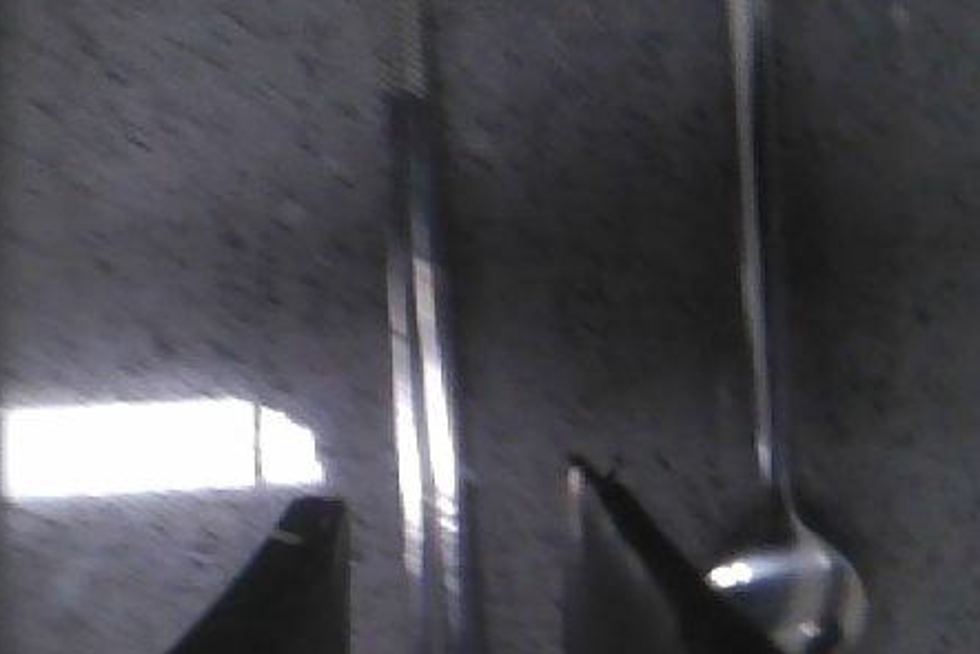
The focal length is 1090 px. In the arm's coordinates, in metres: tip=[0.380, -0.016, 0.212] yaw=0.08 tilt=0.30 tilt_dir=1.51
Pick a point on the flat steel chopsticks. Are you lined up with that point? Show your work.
Flat steel chopsticks: at (422, 437)
Spot straight below the gripper: (443, 408)
Offset right in the image ~ -0.004 m
Offset up in the image ~ -0.006 m
Image right, in the arm's axes = (cos(yaw), sin(yaw)) = (cos(0.08), sin(0.08)) = (0.997, 0.080)
Image up, in the arm's axes = (-sin(yaw), cos(yaw)) = (-0.080, 0.997)
Move = offset right * image right + offset up * image up = -0.004 * (0.997, 0.080) + (-0.006) * (-0.080, 0.997) = (-0.004, -0.006) m
Target = tip + move = (0.380, -0.016) + (-0.004, -0.006) = (0.376, -0.022) m
Distance to move = sqrt((-0.004)**2 + (-0.006)**2) = 0.007 m
Lined up (within 0.02 m)? 0.007 < 0.02, so yes
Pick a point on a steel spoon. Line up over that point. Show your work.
Steel spoon: at (763, 280)
Spot straight below the gripper: (443, 408)
Offset right in the image ~ 0.063 m
Offset up in the image ~ 0.023 m
Image right, in the arm's axes = (cos(yaw), sin(yaw)) = (cos(0.08), sin(0.08)) = (0.997, 0.080)
Image up, in the arm's axes = (-sin(yaw), cos(yaw)) = (-0.080, 0.997)
Move = offset right * image right + offset up * image up = 0.063 * (0.997, 0.080) + 0.023 * (-0.080, 0.997) = (0.061, 0.028) m
Target = tip + move = (0.380, -0.016) + (0.061, 0.028) = (0.441, 0.012) m
Distance to move = sqrt(0.061**2 + 0.028**2) = 0.067 m
Lined up to begin with (within 0.02 m)? 0.067 >= 0.02, so no
